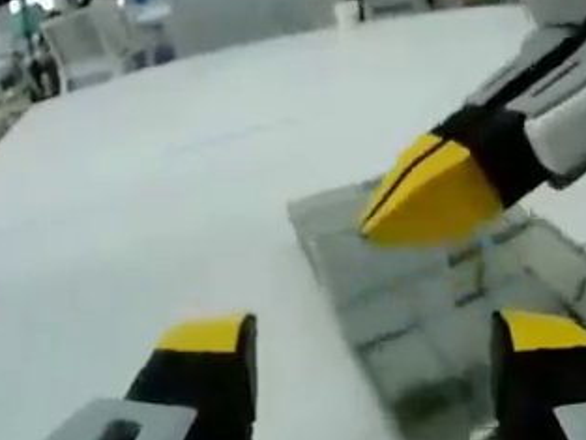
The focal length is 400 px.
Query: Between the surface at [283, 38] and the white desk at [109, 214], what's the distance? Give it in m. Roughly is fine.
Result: 0.83 m
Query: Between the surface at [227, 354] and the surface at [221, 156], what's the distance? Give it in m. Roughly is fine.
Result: 0.44 m
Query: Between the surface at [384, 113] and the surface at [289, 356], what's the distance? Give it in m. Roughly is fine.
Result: 0.39 m
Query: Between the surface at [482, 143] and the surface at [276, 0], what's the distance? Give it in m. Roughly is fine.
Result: 1.23 m
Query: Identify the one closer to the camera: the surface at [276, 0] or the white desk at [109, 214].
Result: the white desk at [109, 214]
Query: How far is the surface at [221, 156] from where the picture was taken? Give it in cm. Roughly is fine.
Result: 52 cm
